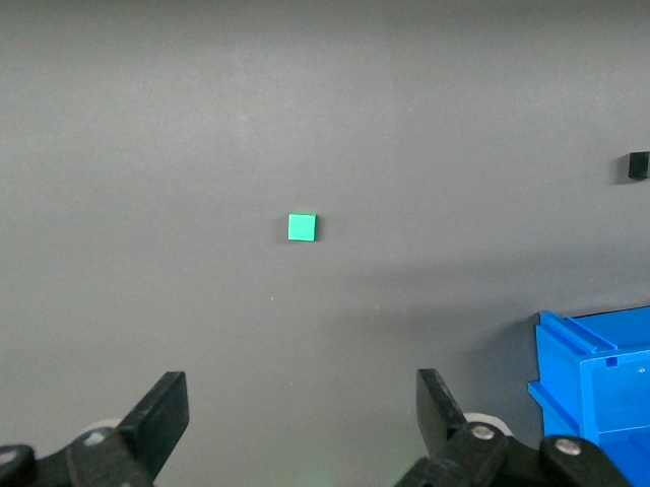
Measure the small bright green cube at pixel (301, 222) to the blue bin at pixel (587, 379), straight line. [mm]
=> 402 millimeters
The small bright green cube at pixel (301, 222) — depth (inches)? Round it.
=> 22 inches
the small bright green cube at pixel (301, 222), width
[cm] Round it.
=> 4 centimeters
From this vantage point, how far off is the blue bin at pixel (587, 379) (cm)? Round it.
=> 46 centimeters
